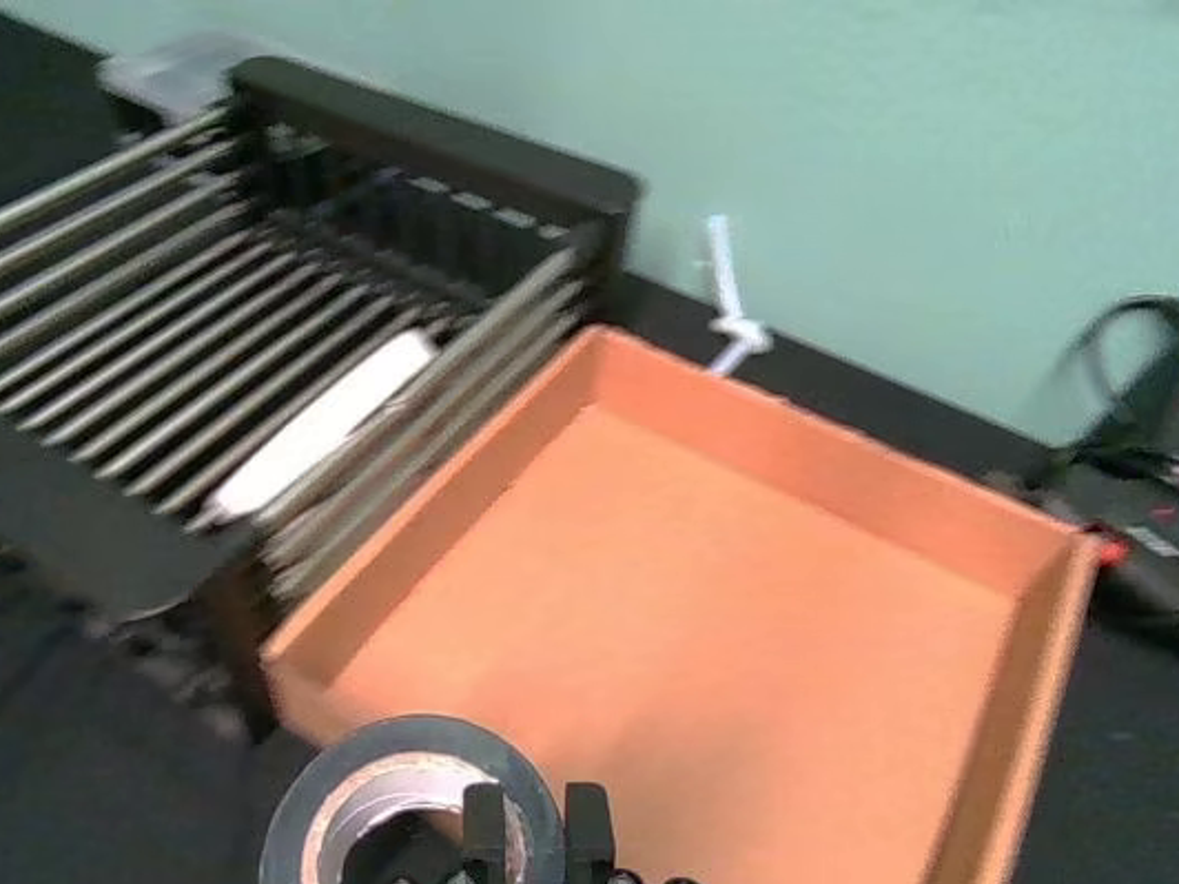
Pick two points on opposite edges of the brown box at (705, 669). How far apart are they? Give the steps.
Actual size ~ 20.3 cm
Opposite edges: (384, 525), (1026, 814)
Apparent size = sqrt((1026 - 384)**2 + (814 - 525)**2) = 704 px
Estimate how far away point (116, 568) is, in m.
0.213
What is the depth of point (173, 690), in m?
0.287
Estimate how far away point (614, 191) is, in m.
0.342
